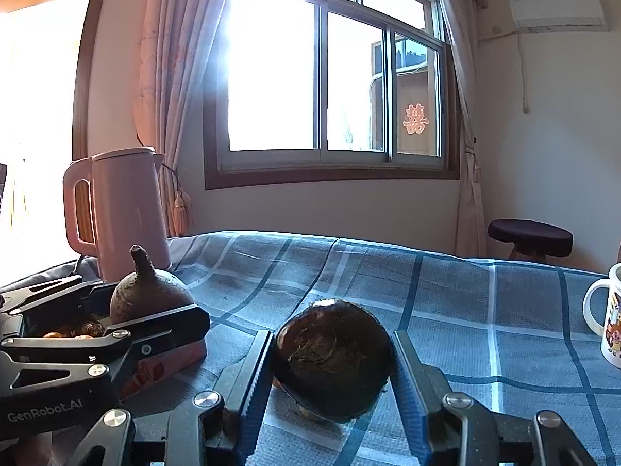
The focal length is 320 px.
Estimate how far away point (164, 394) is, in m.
0.230
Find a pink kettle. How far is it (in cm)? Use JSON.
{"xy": [126, 209], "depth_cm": 43.2}
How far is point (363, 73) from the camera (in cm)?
166.0
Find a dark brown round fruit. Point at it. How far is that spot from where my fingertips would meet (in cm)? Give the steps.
Where the fingertips would meet: at (332, 343), depth ≈ 12.9 cm
Dark brown round fruit: at (332, 360), depth ≈ 10.0 cm
Forward = object depth - fingertip depth = 10.0 - 12.9 = -2.9 cm
Right of the fingertips ≈ 0.0 cm
Down from the fingertips ≈ -0.2 cm
Straight-line distance = √(forward² + right² + down²) = √((-2.9)² + 0.0² + (-0.2)²) = 2.9 cm
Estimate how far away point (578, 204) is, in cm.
172.7
